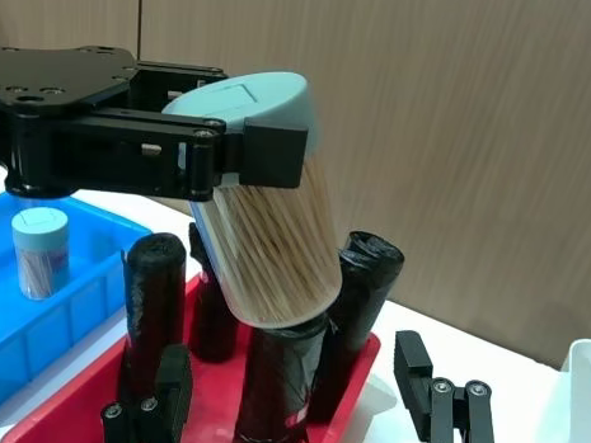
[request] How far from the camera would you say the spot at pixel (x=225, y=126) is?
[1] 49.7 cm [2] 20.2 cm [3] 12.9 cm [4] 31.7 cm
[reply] [3]
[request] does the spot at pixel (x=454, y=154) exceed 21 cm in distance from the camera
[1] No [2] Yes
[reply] [2]
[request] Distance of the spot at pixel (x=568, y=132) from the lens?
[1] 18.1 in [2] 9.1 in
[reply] [1]
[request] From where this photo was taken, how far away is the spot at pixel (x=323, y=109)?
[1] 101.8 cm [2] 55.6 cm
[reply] [2]
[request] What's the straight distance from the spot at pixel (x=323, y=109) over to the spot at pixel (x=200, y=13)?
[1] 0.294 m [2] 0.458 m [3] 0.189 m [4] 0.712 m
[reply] [3]
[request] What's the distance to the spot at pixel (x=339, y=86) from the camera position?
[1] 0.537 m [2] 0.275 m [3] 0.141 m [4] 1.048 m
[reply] [1]
